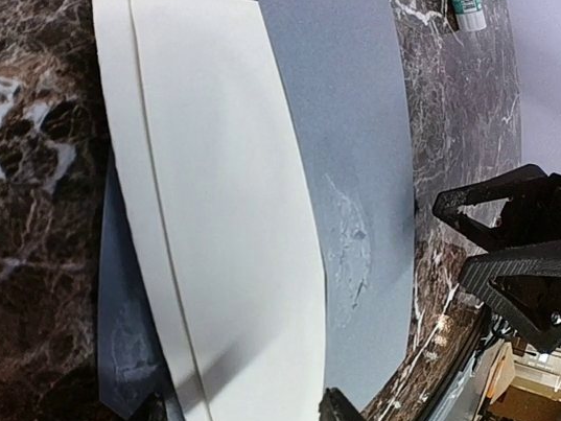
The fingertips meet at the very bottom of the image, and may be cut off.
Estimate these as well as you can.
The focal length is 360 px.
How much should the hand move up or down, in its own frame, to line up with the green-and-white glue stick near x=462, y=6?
14.9 cm up
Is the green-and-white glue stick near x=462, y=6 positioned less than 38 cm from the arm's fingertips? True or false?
true
